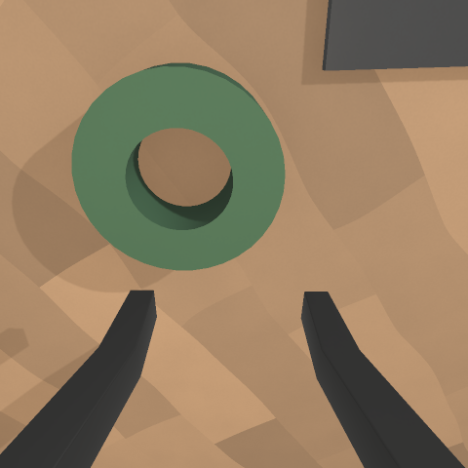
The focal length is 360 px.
Work out how the tool tip must move in its own frame to touch the spot at pixel x=255, y=22.
Options: right by 0.01 m, then up by 0.07 m, then forward by 0.04 m | right by 0.01 m, then down by 0.07 m, then forward by 0.04 m
Answer:
right by 0.01 m, then up by 0.07 m, then forward by 0.04 m
The spot at pixel x=385, y=153: how far above or below the gripper axis, as the wrist camera sees it?
Options: up by 0.03 m | down by 0.03 m
Answer:
up by 0.03 m
Is the roll of tape at x=152, y=216 positioned to the left or right of the gripper in this frame?
Options: right | left
Answer:
left
In the approach direction, what's the distance between the fingertips and the spot at pixel x=385, y=153?
Options: 0.07 m | 0.04 m
Answer:
0.04 m
Must the jaws be moved left so they line up with the spot at pixel x=385, y=153?
Options: No | Yes
Answer:
No
